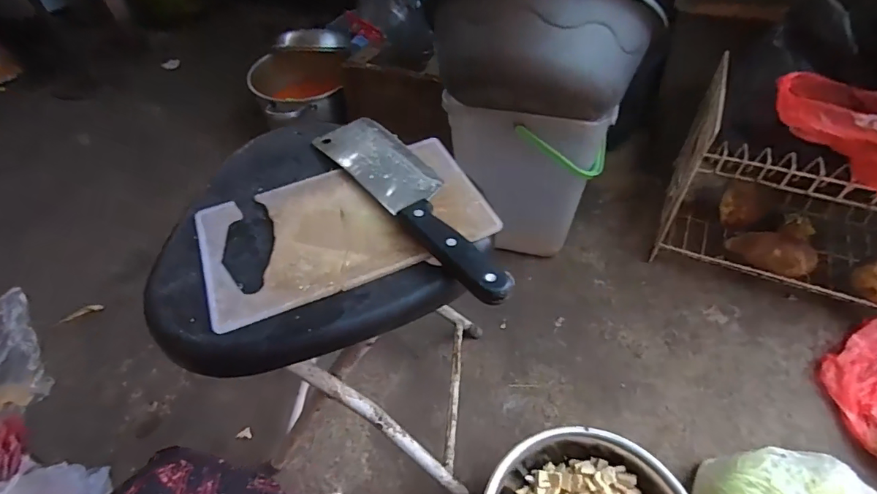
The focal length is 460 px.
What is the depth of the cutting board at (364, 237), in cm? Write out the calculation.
Opposite edges: (204, 282), (480, 193)
Actual size ≈ 25.3 cm
Apparent size = √((480 − 204)² + (282 − 193)²) = 290 px
Depth = focal length × actual size ÷ apparent size = 460 × 25.3 ÷ 290 = 40.1 cm
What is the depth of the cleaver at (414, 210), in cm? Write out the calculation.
Opposite edges: (339, 126), (512, 287)
Actual size ≈ 21.1 cm
Apparent size = √((512 − 339)² + (287 − 126)²) = 236 px
Depth = focal length × actual size ÷ apparent size = 460 × 21.1 ÷ 236 = 41.1 cm
